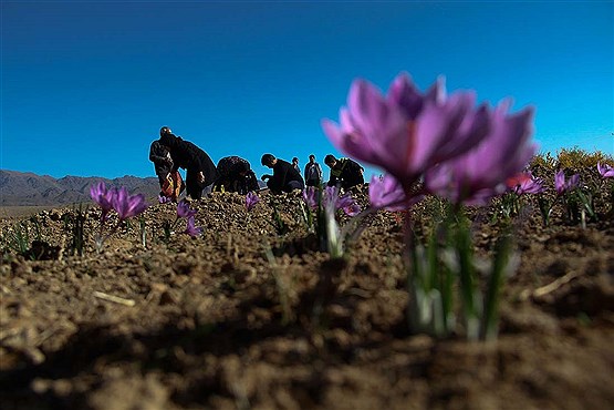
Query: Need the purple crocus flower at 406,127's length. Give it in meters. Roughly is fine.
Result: 0.07 m.
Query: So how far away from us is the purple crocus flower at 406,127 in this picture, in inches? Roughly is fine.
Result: 12 in.
